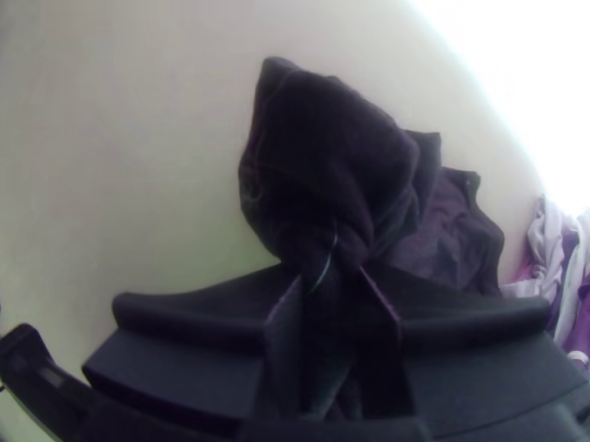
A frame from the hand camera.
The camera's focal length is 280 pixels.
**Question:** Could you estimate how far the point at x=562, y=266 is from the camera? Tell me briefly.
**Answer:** Somewhere near 24.7 cm.

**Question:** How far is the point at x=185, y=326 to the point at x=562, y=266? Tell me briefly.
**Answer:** I get 42.9 cm.

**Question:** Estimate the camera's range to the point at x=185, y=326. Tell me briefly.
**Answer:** I'd say 4.2 cm.

